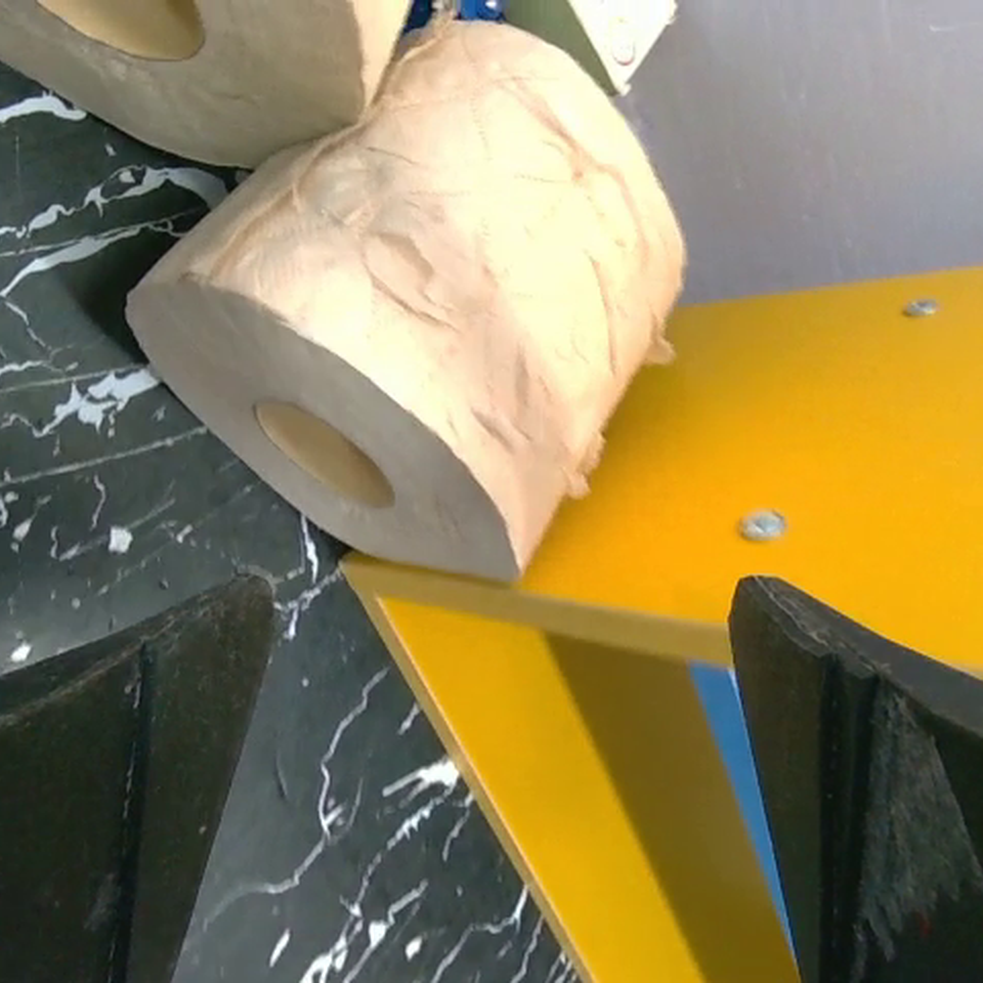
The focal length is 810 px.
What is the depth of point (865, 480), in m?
0.197
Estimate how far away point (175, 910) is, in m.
0.107
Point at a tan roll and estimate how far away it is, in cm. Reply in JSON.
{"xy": [412, 318], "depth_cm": 16.5}
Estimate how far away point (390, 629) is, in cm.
27.6
